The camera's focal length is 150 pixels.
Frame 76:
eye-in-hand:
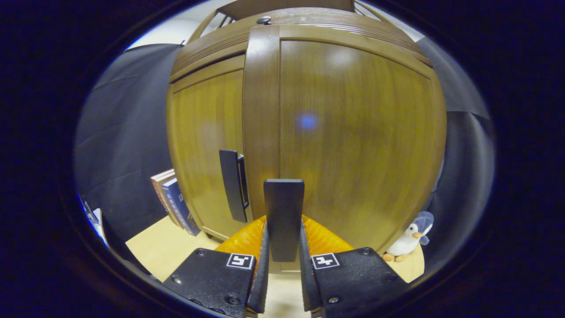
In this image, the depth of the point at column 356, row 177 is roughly 0.17m.
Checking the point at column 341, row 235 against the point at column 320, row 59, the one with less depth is the point at column 320, row 59.
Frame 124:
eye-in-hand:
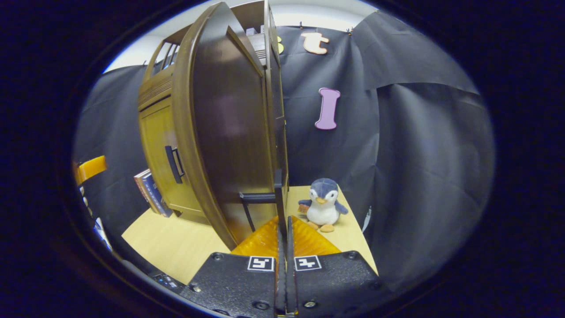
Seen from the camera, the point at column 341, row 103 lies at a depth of 0.75m.
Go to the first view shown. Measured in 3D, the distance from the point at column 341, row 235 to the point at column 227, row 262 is 0.22m.
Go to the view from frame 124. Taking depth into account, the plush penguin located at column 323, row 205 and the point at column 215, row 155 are 0.42m apart.
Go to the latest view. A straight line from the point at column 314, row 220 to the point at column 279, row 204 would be 0.43m long.
